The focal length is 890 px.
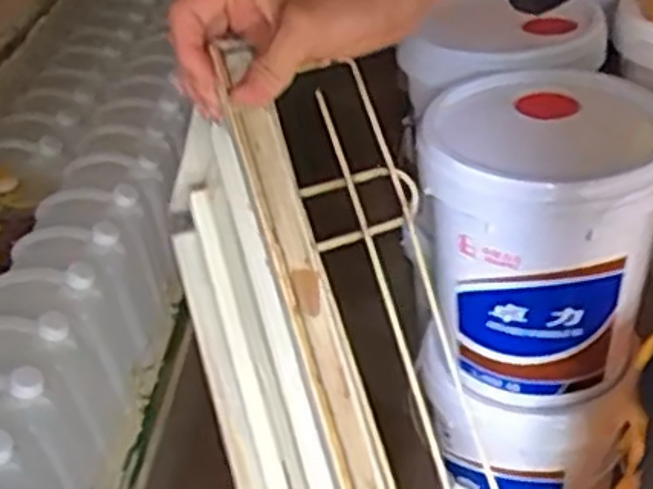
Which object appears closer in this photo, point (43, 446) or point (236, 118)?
point (236, 118)

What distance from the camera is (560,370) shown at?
3.901 feet

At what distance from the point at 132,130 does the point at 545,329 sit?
3.559ft

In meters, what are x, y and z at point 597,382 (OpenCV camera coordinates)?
(0.366, 0.187, 1.199)

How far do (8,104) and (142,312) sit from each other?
2.287 ft

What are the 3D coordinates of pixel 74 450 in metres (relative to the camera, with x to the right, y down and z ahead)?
(-0.372, 0.304, 1.323)

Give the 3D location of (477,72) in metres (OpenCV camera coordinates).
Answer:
(0.214, -0.243, 1.255)

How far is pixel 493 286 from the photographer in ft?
3.654

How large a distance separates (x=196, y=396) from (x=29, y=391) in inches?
21.14

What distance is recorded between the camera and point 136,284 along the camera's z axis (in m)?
1.607

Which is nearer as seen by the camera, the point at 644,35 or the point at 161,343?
the point at 644,35

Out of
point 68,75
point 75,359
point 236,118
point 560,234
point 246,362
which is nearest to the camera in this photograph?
point 236,118

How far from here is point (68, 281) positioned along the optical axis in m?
1.421

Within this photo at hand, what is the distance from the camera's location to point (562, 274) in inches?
42.18

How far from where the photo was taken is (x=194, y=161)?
692mm

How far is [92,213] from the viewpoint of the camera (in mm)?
1617

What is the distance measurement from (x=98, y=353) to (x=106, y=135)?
60.0 cm

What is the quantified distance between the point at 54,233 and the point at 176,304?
1.000 feet

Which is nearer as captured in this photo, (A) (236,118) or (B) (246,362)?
(A) (236,118)

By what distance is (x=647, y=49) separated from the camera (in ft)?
4.541

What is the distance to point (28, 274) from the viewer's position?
145.7 centimetres

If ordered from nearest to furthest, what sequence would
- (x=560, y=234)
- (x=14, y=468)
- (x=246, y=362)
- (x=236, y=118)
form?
(x=236, y=118), (x=246, y=362), (x=560, y=234), (x=14, y=468)

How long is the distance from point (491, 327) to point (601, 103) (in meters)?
0.327
